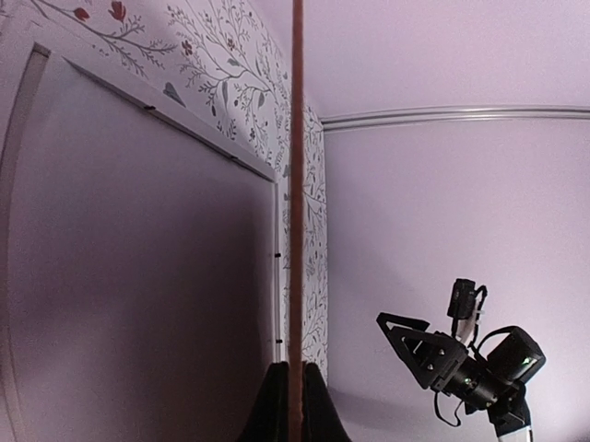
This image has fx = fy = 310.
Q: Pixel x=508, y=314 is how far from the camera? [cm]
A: It's about 61 cm away.
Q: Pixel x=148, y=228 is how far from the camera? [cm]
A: It's about 18 cm away.
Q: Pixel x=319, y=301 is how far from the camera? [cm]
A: It's about 61 cm away.
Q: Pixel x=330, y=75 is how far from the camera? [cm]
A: It's about 58 cm away.
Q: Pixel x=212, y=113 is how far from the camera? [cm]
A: It's about 27 cm away.
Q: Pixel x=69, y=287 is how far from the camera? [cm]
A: It's about 12 cm away.
